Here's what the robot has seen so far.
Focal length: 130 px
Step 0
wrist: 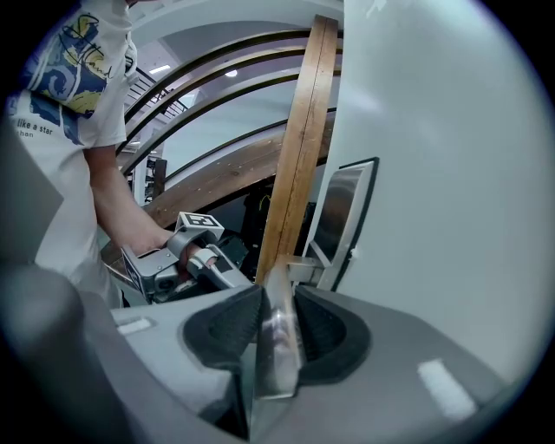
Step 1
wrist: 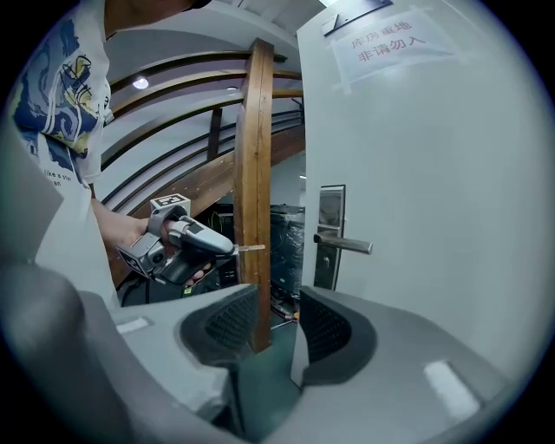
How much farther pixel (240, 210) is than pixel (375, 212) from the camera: 36.6 centimeters.
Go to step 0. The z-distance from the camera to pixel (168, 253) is 12.4 centimeters.
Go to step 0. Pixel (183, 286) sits 13.4 centimeters from the camera.
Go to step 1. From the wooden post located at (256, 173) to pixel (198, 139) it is 159.9 centimeters.
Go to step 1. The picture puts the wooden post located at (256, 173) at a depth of 58.5 centimeters.
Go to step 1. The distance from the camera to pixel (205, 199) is 58.7 centimeters.
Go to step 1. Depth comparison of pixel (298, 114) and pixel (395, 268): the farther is pixel (298, 114).
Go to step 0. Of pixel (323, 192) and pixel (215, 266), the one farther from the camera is pixel (323, 192).
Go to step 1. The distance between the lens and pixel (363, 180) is 24.1 centimeters.
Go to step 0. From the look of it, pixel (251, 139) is 165.0 centimeters from the camera.
